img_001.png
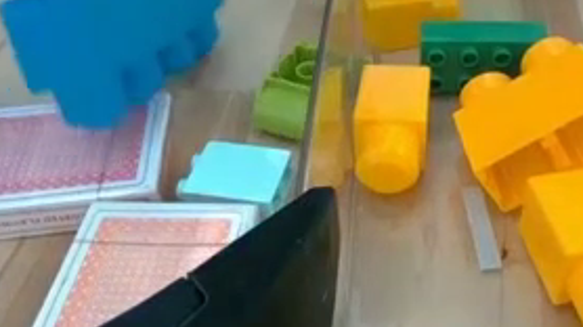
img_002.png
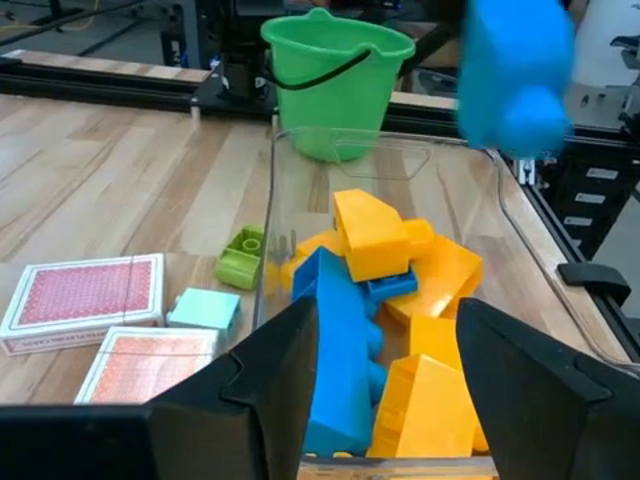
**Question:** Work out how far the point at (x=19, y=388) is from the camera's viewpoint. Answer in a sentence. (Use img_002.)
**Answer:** Seen from the camera, the point at (x=19, y=388) lies at a depth of 26.1 centimeters.

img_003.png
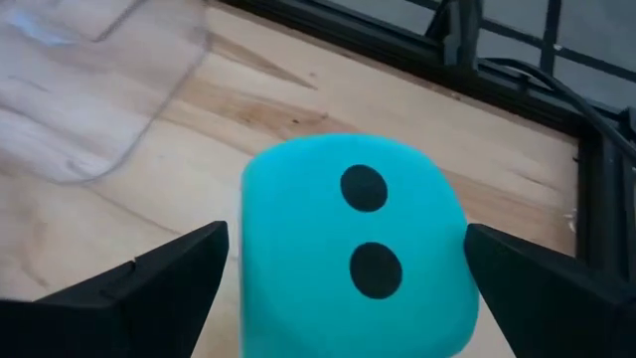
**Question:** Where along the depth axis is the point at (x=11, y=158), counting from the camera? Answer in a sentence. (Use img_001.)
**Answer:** Along the camera's viewing axis, the point at (x=11, y=158) is 31.7 centimeters out.

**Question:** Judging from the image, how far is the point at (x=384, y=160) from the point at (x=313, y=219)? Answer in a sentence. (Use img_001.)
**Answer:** distance from the point at (x=384, y=160) to the point at (x=313, y=219) is roughly 19.5 centimeters

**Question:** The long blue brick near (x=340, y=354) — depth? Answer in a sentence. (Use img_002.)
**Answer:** The long blue brick near (x=340, y=354) sits 23.9 centimeters from the camera.

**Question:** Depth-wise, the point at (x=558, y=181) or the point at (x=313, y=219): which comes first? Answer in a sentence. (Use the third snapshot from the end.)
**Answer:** Of the point at (x=558, y=181) and the point at (x=313, y=219), the one in front from the camera's view is the point at (x=313, y=219).

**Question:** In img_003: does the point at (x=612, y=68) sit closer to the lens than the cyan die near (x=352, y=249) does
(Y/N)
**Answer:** N.

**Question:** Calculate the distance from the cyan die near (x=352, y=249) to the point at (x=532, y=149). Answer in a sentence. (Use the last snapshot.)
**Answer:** The cyan die near (x=352, y=249) and the point at (x=532, y=149) sit about 19.6 centimeters from each other.

